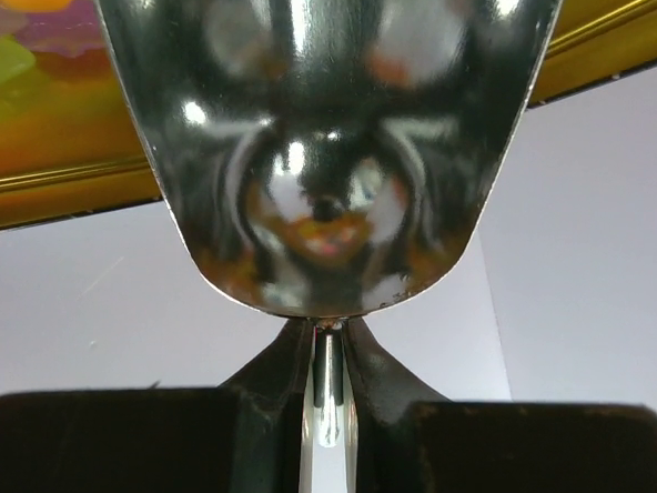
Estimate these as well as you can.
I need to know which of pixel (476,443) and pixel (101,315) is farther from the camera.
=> pixel (101,315)
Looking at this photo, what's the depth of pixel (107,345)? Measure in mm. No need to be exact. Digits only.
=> 522
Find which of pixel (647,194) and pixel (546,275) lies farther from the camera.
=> pixel (546,275)
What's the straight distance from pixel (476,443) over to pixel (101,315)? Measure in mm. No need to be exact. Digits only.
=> 570
